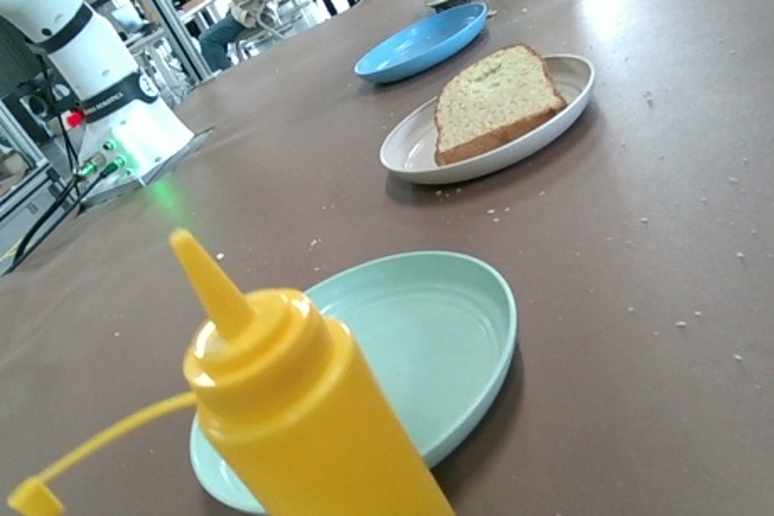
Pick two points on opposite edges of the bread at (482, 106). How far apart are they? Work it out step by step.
Physical size ≈ 10.8 cm
Opposite edges: (437, 130), (549, 72)
Apparent size = √((549 - 437)² + (130 - 72)²) = 126 px
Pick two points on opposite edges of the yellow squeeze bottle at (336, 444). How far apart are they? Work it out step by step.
Physical size ≈ 4.3 cm
Opposite edges: (255, 493), (393, 412)
Apparent size = √((393 - 255)² + (493 - 412)²) = 160 px
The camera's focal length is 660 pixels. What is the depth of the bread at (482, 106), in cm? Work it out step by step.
Distance = focal length · physical size / apparent size = 660 · 10.8 / 126 = 56.6 cm
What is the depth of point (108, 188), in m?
1.122
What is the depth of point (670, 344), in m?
0.305
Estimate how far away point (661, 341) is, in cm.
30.9
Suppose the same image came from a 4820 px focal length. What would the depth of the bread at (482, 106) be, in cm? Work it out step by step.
Distance = focal length · physical size / apparent size = 4820 · 10.8 / 126 = 413.1 cm
